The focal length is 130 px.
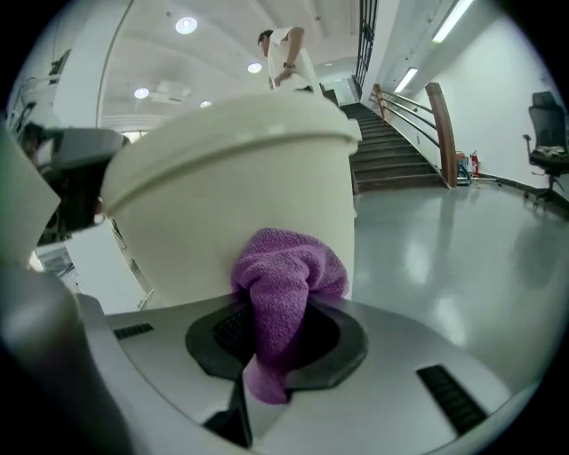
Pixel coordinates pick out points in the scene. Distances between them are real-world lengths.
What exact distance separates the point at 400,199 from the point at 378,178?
64.0 cm

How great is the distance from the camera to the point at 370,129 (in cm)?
218.5

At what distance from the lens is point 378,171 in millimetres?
1535

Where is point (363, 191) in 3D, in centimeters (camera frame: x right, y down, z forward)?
(101.5, -42.6, 154.1)

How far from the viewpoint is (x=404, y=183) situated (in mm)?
1292

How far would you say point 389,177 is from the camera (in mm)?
1374

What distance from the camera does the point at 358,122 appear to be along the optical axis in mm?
2549

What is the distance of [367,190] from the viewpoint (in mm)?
1516

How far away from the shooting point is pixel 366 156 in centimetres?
178.2

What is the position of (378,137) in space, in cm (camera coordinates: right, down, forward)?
(177.0, -163.6, 193.9)

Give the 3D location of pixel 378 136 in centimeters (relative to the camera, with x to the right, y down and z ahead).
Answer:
(178.2, -166.5, 194.7)

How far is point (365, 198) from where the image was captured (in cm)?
128.2
